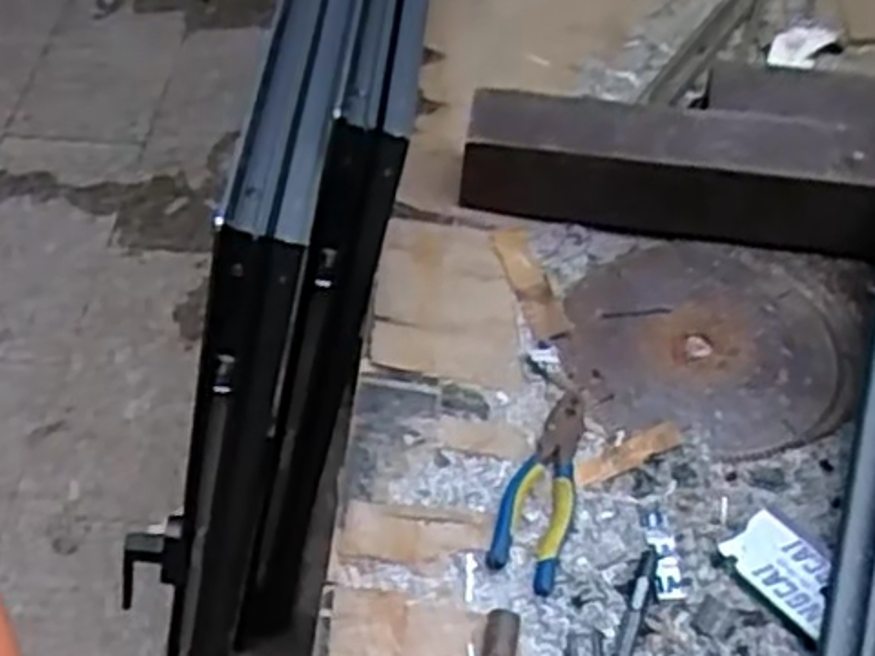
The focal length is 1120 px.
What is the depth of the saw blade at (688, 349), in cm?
100.2
